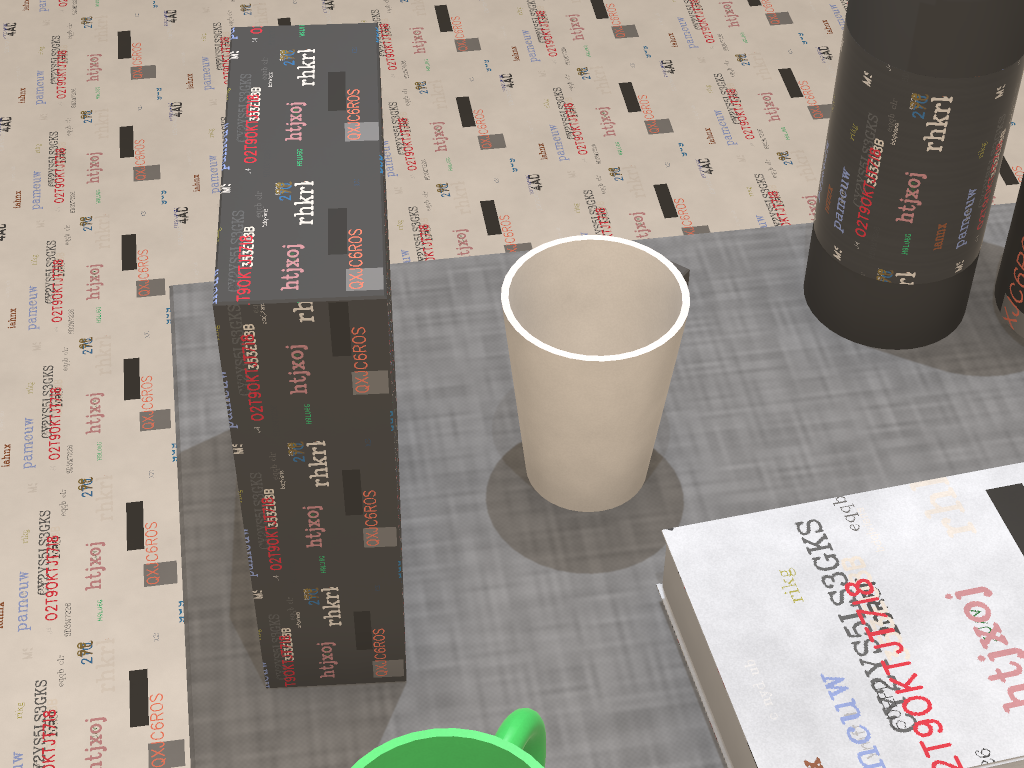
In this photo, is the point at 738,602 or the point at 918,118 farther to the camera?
the point at 918,118

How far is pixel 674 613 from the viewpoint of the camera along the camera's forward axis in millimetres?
741

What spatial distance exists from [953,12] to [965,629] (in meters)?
0.238

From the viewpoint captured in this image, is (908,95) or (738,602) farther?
(908,95)

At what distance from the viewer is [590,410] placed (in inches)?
28.73

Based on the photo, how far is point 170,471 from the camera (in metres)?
1.662

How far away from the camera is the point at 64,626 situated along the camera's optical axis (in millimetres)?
1537

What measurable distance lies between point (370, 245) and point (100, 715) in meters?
0.970

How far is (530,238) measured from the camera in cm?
189.3

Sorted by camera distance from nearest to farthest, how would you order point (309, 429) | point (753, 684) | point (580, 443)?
point (309, 429) < point (753, 684) < point (580, 443)

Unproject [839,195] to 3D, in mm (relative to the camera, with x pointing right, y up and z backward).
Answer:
(143, 82, -817)

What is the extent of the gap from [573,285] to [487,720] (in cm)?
18.2

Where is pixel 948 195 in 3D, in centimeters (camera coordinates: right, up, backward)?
(18.5, 8.0, -79.3)

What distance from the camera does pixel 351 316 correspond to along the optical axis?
0.585m

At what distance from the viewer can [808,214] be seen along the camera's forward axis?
192.4cm

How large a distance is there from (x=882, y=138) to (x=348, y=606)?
0.297 meters

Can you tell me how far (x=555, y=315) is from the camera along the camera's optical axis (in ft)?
2.544
